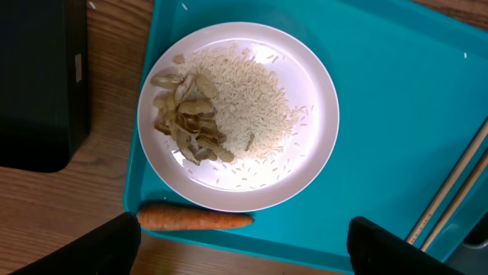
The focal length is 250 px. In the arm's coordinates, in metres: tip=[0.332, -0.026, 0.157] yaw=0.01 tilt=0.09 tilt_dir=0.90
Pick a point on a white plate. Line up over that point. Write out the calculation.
White plate: at (248, 186)
Going straight down, the gripper lands at: (234, 116)
Error right in the image ≈ 0.014 m
Error up in the image ≈ -0.085 m
Image right, in the arm's axes = (cos(yaw), sin(yaw)) = (cos(0.01), sin(0.01)) = (1.000, 0.010)
Image up, in the arm's axes = (-sin(yaw), cos(yaw)) = (-0.010, 1.000)
Move = error right × image right + error up × image up = 0.014 × (1.000, 0.010) + (-0.085) × (-0.010, 1.000) = (0.015, -0.085) m
New position = tip + move = (0.332, -0.026) + (0.015, -0.085) = (0.347, -0.111) m
Length of the move = √(0.015² + (-0.085)²) = 0.086 m
Lined up to begin with (within 0.02 m)? 0.086 ≥ 0.02, so no
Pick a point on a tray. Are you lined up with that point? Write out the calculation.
Tray: at (404, 56)
Going straight down, the gripper lands at: (234, 116)
Error right in the image ≈ 0.160 m
Error up in the image ≈ 0.053 m
Image right, in the arm's axes = (cos(yaw), sin(yaw)) = (cos(0.01), sin(0.01)) = (1.000, 0.010)
Image up, in the arm's axes = (-sin(yaw), cos(yaw)) = (-0.010, 1.000)
Move = error right × image right + error up × image up = 0.160 × (1.000, 0.010) + 0.053 × (-0.010, 1.000) = (0.159, 0.055) m
New position = tip + move = (0.332, -0.026) + (0.159, 0.055) = (0.491, 0.029) m
Length of the move = √(0.159² + 0.055²) = 0.168 m
Lined up (within 0.02 m)? 0.168 ≥ 0.02, so no
